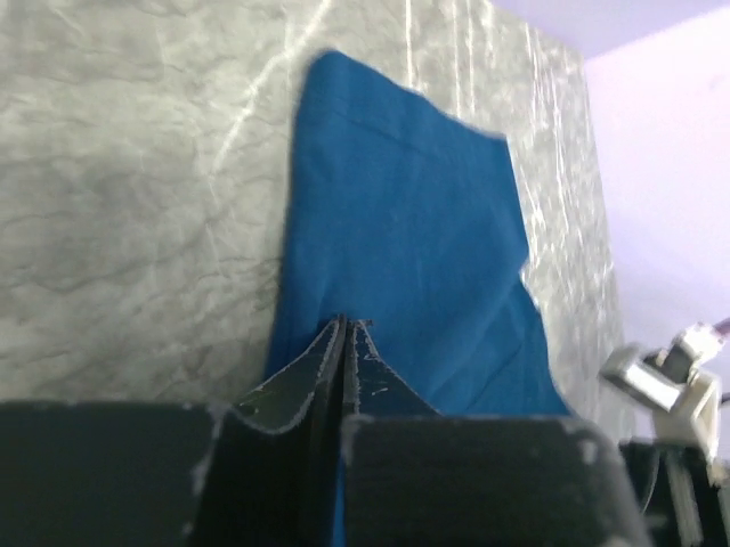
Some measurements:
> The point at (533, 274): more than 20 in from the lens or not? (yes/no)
No
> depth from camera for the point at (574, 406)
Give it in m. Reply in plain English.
The point at (574, 406) lies at roughly 0.340 m from the camera.
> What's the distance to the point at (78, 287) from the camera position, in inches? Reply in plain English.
The point at (78, 287) lies at roughly 3.8 in from the camera.
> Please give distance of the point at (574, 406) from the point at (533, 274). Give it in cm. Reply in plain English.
The distance from the point at (574, 406) to the point at (533, 274) is 11.9 cm.
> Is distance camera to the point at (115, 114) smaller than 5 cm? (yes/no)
No
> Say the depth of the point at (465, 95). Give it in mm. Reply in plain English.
Along the camera's viewing axis, the point at (465, 95) is 247 mm out.
